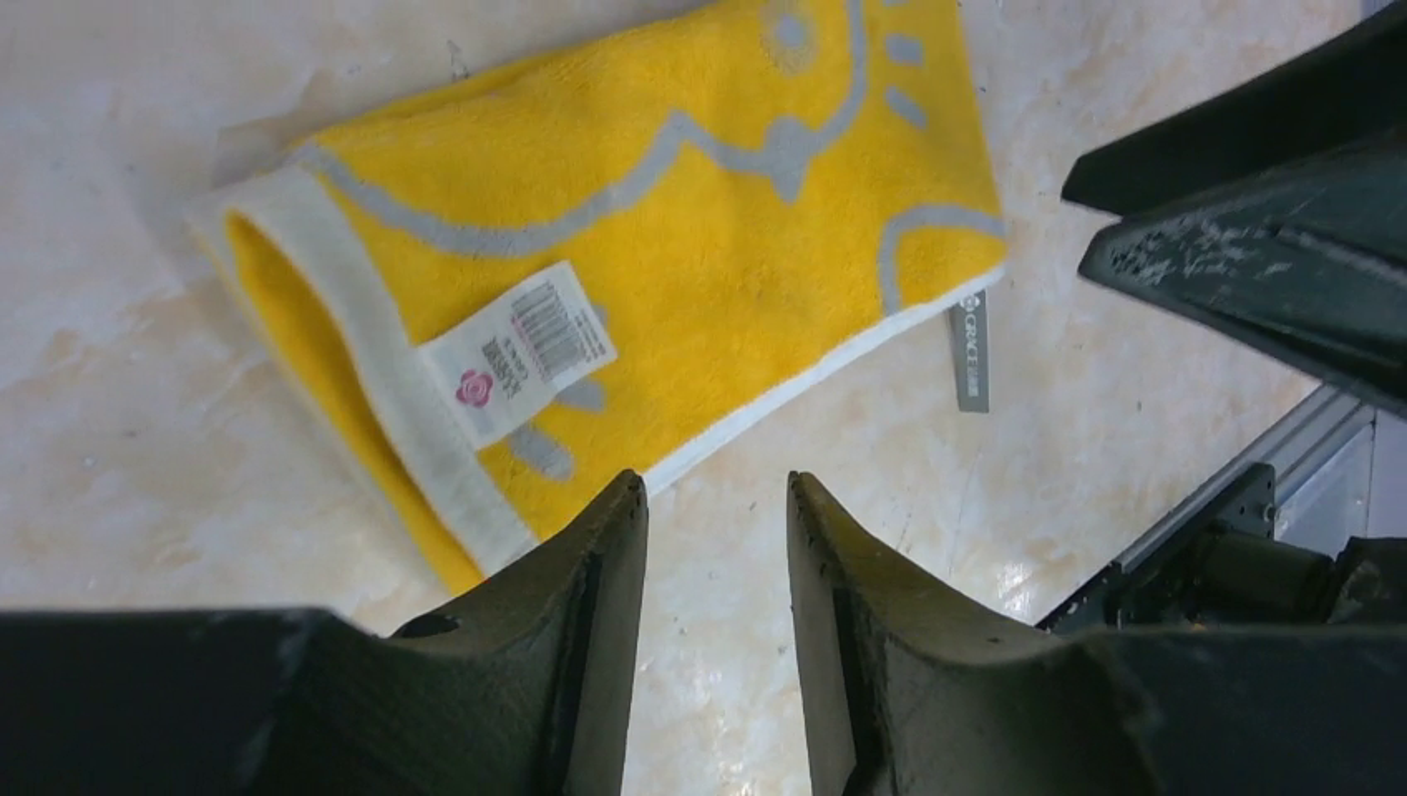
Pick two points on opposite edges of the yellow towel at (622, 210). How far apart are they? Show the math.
Physical size ≈ 12.5 cm
Opposite edges: (543, 56), (738, 434)
Size in pixels = √((738 - 543)² + (434 - 56)²) = 425 px
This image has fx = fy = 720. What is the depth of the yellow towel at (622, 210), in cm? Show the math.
Depth = focal length · physical size / size in pixels = 720 · 12.5 / 425 = 21.2 cm
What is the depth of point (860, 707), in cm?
7.0
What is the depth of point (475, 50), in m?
0.187
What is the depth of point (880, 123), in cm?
24.3
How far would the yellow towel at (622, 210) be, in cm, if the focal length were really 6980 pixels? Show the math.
Depth = focal length · physical size / size in pixels = 6980 · 12.5 / 425 = 205.3 cm
